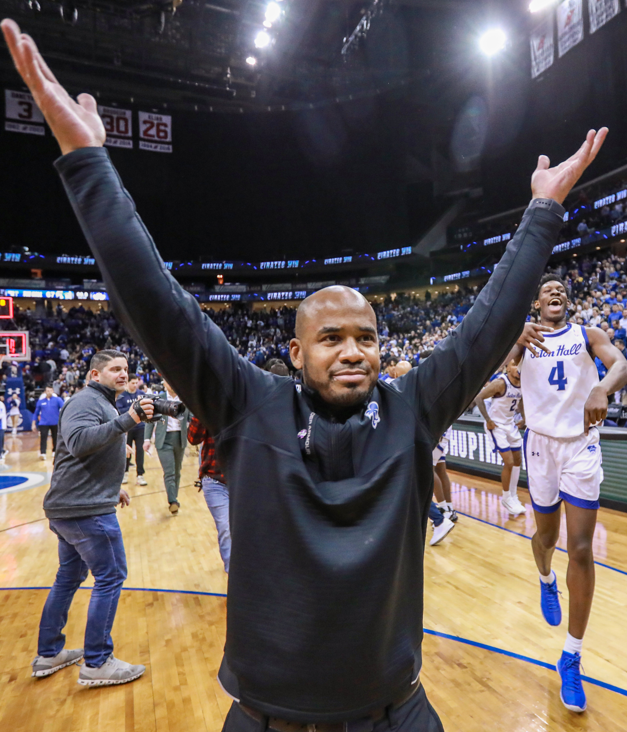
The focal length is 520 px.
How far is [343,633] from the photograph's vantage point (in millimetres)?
1086

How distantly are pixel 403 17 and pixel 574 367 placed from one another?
71.0 ft

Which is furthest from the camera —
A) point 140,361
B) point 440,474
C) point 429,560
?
point 140,361

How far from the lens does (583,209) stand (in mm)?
20410

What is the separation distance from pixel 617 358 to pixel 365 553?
7.95ft

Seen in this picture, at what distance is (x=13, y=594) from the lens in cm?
467

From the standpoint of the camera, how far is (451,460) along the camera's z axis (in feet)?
31.7

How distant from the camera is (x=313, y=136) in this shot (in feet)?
94.7

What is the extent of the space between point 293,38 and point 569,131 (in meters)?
11.5

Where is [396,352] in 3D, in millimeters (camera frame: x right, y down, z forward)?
(3084, -484, 19473)

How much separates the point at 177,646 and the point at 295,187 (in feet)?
95.5

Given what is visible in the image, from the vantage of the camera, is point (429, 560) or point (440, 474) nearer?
point (429, 560)

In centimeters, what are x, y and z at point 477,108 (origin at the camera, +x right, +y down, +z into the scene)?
(765, -1197, 2448)

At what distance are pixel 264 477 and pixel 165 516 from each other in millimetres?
6726

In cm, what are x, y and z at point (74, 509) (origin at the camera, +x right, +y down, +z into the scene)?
(-145, 87, 316)

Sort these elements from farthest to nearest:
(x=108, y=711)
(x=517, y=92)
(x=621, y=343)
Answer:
(x=517, y=92)
(x=621, y=343)
(x=108, y=711)

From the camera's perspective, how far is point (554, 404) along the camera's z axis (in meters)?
3.22

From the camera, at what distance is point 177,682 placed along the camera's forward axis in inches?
123

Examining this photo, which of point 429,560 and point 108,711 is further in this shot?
point 429,560

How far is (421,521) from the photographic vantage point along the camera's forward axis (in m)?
1.32

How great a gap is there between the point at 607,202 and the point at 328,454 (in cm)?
2155

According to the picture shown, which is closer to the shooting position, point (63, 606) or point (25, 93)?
point (63, 606)

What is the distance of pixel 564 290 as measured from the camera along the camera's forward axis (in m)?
3.24
